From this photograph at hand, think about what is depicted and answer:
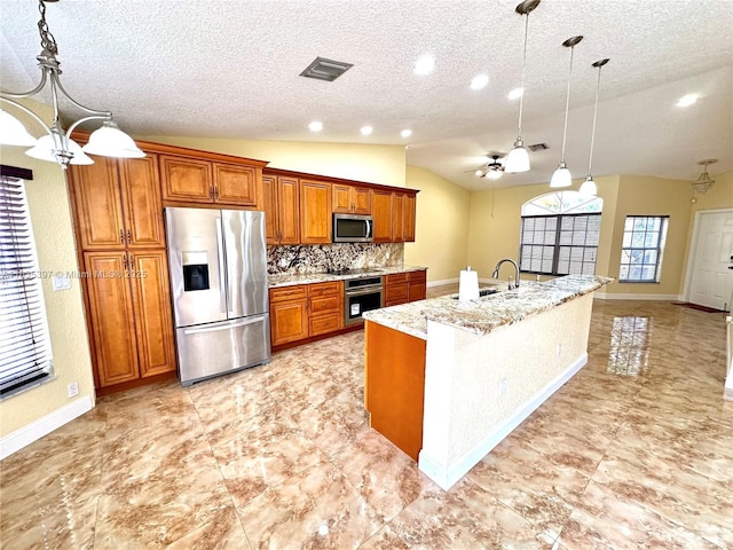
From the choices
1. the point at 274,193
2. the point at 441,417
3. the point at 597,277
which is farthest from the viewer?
the point at 274,193

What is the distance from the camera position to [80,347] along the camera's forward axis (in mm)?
2496

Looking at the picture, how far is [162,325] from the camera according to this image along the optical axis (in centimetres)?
293

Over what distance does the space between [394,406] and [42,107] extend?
335 centimetres

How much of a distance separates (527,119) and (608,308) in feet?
14.1

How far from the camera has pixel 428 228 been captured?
779cm

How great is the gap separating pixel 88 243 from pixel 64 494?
1.80m

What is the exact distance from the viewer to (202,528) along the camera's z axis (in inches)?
61.4

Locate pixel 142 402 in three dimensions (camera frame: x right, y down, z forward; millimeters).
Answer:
(-1976, 1127, 2693)

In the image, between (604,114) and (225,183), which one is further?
(604,114)

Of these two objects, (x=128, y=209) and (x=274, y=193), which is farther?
(x=274, y=193)

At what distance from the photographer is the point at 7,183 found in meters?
2.04

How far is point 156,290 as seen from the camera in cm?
286

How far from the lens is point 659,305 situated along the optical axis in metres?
6.38

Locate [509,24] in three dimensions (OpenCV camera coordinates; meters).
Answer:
(0.91, -1.60, 1.95)

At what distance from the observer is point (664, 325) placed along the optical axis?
4.96 m

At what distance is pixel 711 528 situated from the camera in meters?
1.56

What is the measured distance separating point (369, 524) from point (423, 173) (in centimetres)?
706

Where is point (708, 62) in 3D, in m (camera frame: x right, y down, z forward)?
(3.09, -1.92, 2.76)

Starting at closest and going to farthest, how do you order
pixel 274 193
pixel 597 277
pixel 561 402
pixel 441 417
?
pixel 441 417 < pixel 561 402 < pixel 597 277 < pixel 274 193

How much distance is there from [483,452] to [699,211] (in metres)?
8.04

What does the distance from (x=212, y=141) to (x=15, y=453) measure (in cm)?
334

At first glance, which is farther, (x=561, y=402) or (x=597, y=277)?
(x=597, y=277)
